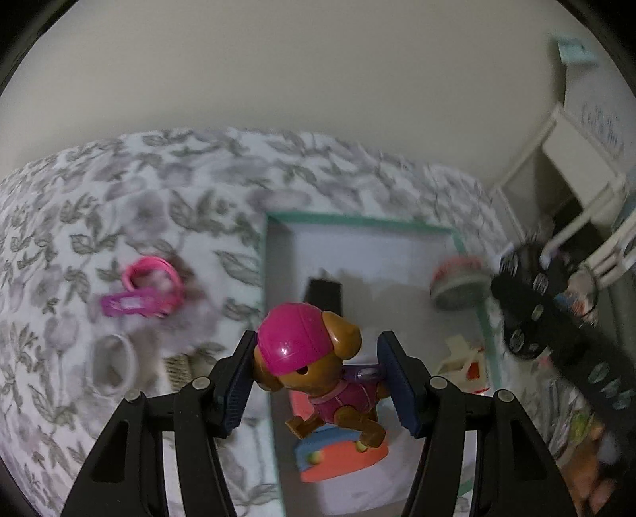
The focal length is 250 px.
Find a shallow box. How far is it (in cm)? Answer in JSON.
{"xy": [358, 220], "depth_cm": 24.1}
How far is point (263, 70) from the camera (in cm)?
25.4
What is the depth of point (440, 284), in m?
0.207
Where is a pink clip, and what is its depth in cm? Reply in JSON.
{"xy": [134, 304], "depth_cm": 15.3}
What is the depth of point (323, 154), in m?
0.319
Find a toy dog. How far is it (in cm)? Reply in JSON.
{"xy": [314, 370], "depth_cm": 8.6}
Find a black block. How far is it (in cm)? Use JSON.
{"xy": [324, 296], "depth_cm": 17.7}
